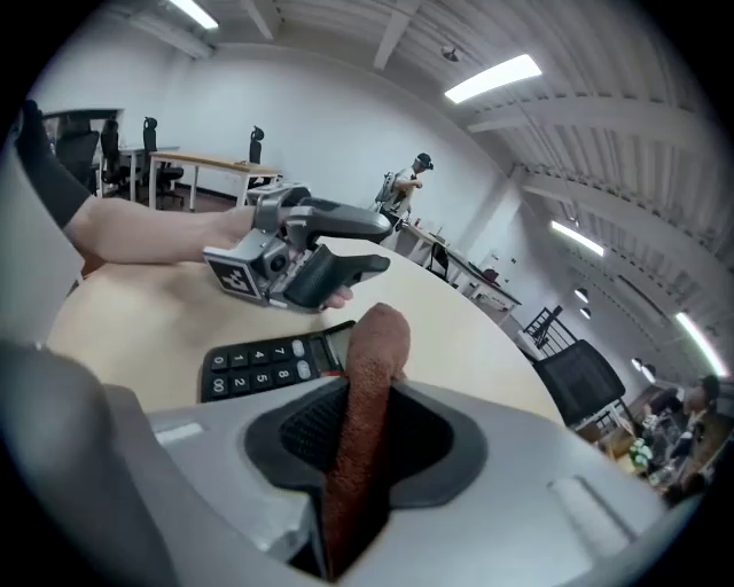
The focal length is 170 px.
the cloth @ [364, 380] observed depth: 0.3 ft
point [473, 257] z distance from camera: 10.8 ft
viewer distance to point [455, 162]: 8.1 ft
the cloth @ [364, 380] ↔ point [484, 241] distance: 13.2 ft
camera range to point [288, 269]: 0.6 ft
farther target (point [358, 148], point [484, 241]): point [484, 241]
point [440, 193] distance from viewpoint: 9.1 ft
